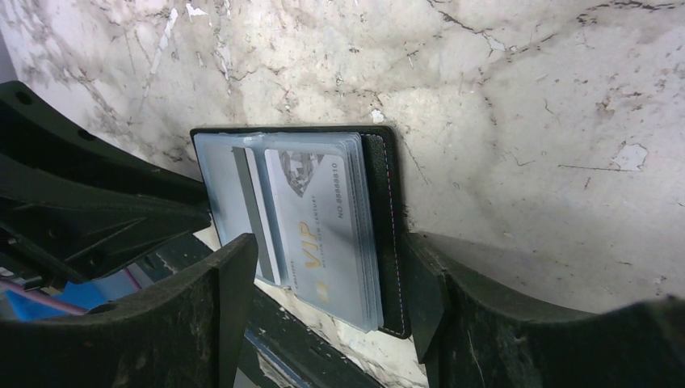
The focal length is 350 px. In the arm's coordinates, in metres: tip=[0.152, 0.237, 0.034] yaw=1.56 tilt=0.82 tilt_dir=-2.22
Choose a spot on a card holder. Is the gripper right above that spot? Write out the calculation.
Card holder: pixel (379, 141)
Spot straight below the gripper: (343, 230)
Gap right in the picture ~ 0.011 m
Gap up in the picture ~ 0.040 m
Picture right, in the arm's axes = (cos(yaw), sin(yaw)) = (cos(1.56), sin(1.56)) = (0.011, 1.000)
Picture up, in the arm's axes = (-sin(yaw), cos(yaw)) = (-1.000, 0.011)
Move = gap right * picture right + gap up * picture up = 0.011 * (0.011, 1.000) + 0.040 * (-1.000, 0.011) = (-0.040, 0.011) m
New position = tip + move = (0.152, 0.237) + (-0.040, 0.011) = (0.112, 0.248) m
Length of the move = sqrt((-0.040)**2 + 0.011**2) = 0.041 m
Lined up (within 0.02 m)? 0.041 >= 0.02, so no
